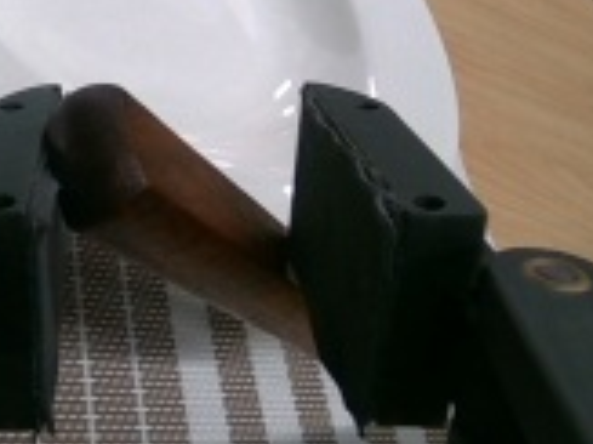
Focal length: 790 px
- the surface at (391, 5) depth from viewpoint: 10.9 inches.
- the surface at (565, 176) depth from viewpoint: 15.0 inches.
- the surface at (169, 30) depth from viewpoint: 9.2 inches.
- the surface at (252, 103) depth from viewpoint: 9.5 inches.
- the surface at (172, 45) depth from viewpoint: 9.1 inches.
